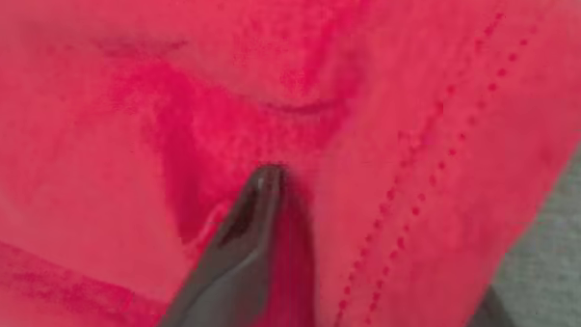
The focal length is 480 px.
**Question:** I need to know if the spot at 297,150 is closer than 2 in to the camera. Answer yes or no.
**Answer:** no

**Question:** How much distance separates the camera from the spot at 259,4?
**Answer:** 92 mm

